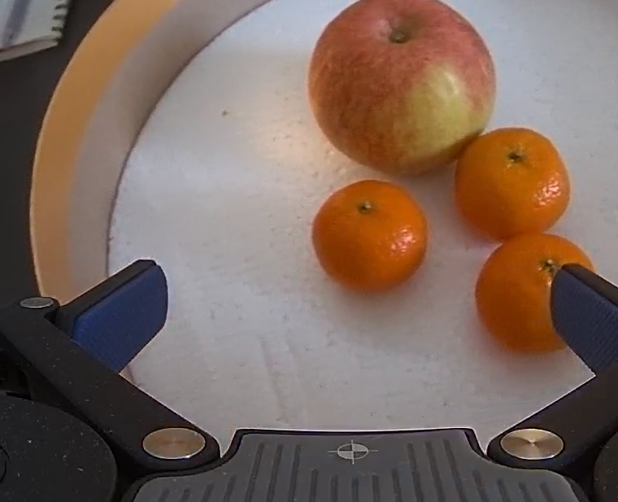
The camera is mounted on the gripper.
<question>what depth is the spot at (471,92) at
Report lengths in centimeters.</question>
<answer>Maybe 22 cm.</answer>
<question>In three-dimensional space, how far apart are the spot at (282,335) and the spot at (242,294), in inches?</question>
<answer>Roughly 1 in in a straight line.</answer>
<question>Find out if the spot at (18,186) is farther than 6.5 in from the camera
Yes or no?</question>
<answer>Yes.</answer>
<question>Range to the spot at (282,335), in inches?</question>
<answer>Depth: 9 in.</answer>
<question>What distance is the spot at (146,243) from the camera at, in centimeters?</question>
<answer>Maybe 27 cm.</answer>
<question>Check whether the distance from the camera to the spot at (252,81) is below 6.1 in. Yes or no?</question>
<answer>No.</answer>
